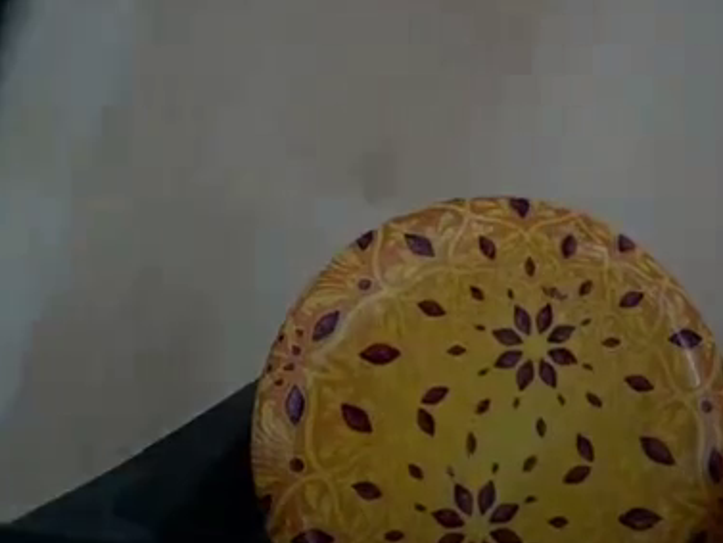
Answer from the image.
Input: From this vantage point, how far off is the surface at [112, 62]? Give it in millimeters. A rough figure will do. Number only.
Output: 138
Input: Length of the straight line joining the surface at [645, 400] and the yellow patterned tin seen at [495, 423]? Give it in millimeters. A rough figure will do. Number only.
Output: 19
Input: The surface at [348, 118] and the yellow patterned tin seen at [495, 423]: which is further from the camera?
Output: surface at [348, 118]
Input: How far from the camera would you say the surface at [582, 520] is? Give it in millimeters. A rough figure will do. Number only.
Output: 71
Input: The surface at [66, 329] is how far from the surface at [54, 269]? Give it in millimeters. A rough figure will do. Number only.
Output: 13
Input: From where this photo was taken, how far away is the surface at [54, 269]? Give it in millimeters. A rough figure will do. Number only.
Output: 139
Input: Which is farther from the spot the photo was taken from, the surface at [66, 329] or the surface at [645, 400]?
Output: surface at [66, 329]
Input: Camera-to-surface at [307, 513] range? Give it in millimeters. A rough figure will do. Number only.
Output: 74
